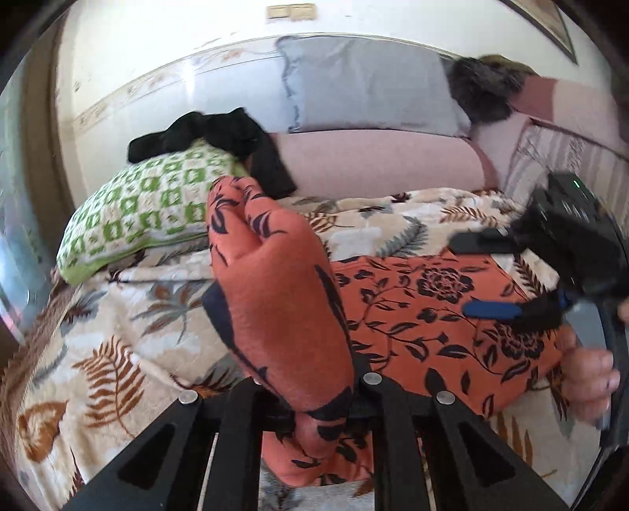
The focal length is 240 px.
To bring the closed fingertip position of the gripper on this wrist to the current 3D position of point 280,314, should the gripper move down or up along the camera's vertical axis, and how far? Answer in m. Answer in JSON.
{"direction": "up", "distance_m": 0.025}

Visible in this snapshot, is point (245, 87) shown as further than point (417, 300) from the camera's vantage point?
Yes

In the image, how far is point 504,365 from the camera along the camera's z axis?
6.49 inches

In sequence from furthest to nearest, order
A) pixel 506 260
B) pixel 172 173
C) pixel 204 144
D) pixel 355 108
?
pixel 355 108 > pixel 204 144 > pixel 172 173 > pixel 506 260

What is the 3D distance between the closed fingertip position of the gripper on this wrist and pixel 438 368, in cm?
13.5

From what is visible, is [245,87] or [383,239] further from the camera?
[245,87]

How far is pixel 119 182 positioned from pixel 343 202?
1.737ft

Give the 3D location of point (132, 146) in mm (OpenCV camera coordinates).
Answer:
(-432, -294, 399)

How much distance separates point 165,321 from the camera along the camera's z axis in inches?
11.31

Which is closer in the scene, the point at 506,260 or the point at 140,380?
the point at 140,380

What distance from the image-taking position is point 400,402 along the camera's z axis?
0.204 ft

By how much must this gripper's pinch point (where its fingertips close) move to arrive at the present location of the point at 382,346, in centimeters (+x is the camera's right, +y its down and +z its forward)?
(6.6, 3.8, 8.5)

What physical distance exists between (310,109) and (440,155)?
0.405 m

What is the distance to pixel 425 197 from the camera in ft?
1.854

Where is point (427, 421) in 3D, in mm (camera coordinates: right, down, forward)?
(37, 49, 60)

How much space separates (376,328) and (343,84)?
0.692m

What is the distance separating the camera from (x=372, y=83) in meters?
0.562

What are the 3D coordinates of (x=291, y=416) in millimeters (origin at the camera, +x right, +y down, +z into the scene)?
(-7, 46, 65)

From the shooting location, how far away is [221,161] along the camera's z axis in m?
0.443

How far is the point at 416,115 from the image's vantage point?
607 mm

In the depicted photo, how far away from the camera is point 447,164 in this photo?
58.0cm

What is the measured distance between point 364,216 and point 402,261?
8.42 inches

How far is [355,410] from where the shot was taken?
0.067 meters

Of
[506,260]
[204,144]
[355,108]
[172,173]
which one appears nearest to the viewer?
[506,260]

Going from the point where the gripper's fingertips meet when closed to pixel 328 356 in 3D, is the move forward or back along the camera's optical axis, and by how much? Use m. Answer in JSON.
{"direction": "back", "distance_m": 0.070}

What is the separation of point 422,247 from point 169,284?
1.464ft

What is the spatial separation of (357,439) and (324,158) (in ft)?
1.876
